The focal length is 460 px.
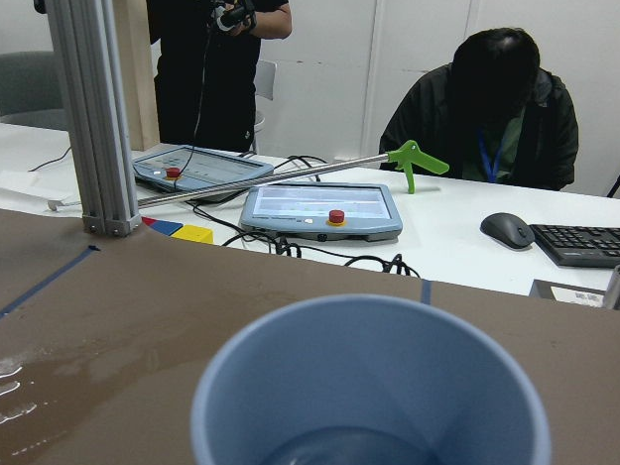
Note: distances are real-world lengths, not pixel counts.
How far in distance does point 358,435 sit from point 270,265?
0.357 metres

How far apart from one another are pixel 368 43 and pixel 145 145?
4.579 feet

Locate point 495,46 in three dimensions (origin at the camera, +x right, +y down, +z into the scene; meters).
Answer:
(0.439, -0.442, 1.082)

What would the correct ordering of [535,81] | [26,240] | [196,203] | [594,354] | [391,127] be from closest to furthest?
[594,354], [26,240], [196,203], [535,81], [391,127]

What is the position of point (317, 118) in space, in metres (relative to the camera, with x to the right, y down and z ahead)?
(0.042, -0.610, 2.453)

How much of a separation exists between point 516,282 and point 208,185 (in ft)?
1.967

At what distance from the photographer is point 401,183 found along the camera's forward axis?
1.116 meters

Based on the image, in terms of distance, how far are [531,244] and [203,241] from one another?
1.951 feet

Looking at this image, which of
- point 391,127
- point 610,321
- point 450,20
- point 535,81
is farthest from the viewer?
point 450,20

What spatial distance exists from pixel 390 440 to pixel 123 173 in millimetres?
465

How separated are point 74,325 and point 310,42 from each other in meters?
2.146

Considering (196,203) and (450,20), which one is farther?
(450,20)

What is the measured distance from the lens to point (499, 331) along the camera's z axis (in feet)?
1.496

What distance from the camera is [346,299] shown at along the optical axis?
0.200m

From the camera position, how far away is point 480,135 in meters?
1.282

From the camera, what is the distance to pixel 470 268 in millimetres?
773

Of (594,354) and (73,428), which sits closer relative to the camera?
(73,428)

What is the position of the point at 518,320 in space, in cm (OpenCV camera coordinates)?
(21.6, 9.2, 47.4)

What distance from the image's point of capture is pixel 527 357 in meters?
0.425

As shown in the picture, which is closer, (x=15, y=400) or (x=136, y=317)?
(x=15, y=400)

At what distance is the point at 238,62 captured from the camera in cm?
154.4

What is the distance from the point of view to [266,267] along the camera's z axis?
546mm

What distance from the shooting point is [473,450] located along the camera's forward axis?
17.6cm
